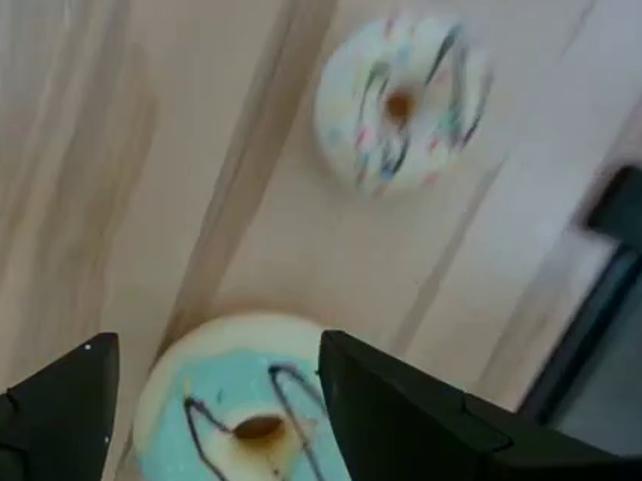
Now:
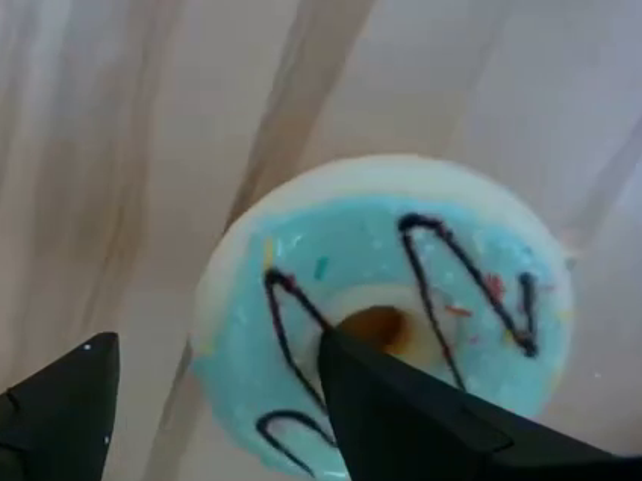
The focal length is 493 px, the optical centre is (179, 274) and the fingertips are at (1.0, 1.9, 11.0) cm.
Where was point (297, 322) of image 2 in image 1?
[206, 430]
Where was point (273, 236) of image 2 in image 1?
[189, 374]
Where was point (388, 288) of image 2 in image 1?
[265, 406]
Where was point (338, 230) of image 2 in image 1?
[230, 371]
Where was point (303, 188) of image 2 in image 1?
[207, 336]
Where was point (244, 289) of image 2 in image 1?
[170, 408]
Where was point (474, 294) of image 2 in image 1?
[318, 410]
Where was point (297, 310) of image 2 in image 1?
[206, 423]
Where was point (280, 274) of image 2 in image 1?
[194, 401]
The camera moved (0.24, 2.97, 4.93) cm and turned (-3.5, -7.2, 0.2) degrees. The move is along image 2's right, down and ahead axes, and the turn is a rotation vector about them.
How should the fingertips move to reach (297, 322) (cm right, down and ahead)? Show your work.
In image 1: (206, 430)
Lens distortion: small
Without the rotation = (206, 430) rotated by (3.5, 7.2, -0.2) degrees = (268, 399)
Disparity in y = 399 - 322 = 77 px
Pixels from centre = 399 - 274 = 125 px
Depth = (focal length × move down - pixels from centre × move ahead) / disparity = (493 × 2.97 - 125 × 4.93) / 77 = (1464.21 - 616.25) / 77 = 847.96 / 77 = 11.0 cm
Right of the camera = (x - centre x) × depth / focal length = (297 - 179) × 11.0 / 493 = 2.6 cm
Down from the camera = (y - centre y) × depth / focal length = (322 - 274) × 11.0 / 493 = 1.1 cm
From the fingertips = (right, down, depth) - fingertips = (2.6, 1.1, 11.0) - (1.0, 1.9, 11.0) = (1.6, -0.8, 0.0) cm
Between the fingers? yes
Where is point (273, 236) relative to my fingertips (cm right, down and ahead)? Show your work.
In image 1: (189, 374)
Lens distortion: small
Without the rotation = (189, 374) rotated by (3.5, 7.2, -0.2) degrees = (251, 344)
Disparity in y = 344 - 236 = 108 px
Pixels from centre = 344 - 274 = 70 px
Depth = (focal length × move down - pixels from centre × move ahead) / disparity = (493 × 2.97 - 70 × 4.93) / 108 = (1464.21 - 345.1) / 108 = 1119.11 / 108 = 10.4 cm
Right of the camera = (x - centre x) × depth / focal length = (273 - 179) × 10.4 / 493 = 2.0 cm
Down from the camera = (y - centre y) × depth / focal length = (236 - 274) × 10.4 / 493 = -0.8 cm
From the fingertips = (right, down, depth) - fingertips = (2.0, -0.8, 10.4) - (1.0, 1.9, 11.0) = (1.0, -2.7, -0.6) cm
Between the fingers? no
